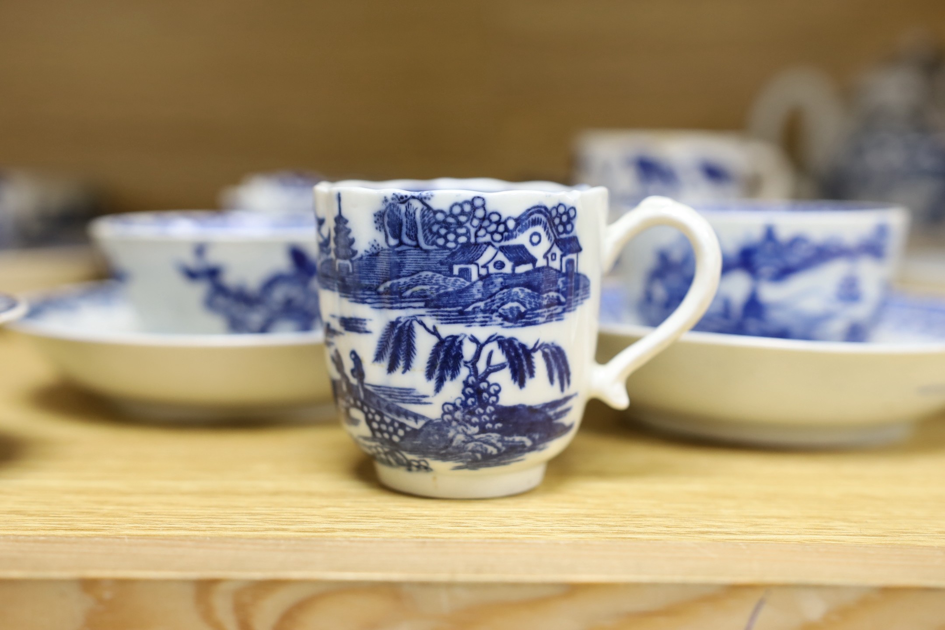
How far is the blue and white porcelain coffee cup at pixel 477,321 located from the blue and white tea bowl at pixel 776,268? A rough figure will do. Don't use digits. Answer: nine centimetres
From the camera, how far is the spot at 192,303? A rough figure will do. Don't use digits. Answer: thirty-seven centimetres
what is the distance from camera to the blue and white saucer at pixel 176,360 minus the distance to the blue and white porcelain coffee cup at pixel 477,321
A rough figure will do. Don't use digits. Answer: five centimetres
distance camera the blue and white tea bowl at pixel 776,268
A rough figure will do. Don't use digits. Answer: thirty-five centimetres
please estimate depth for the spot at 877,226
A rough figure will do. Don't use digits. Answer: thirty-five centimetres
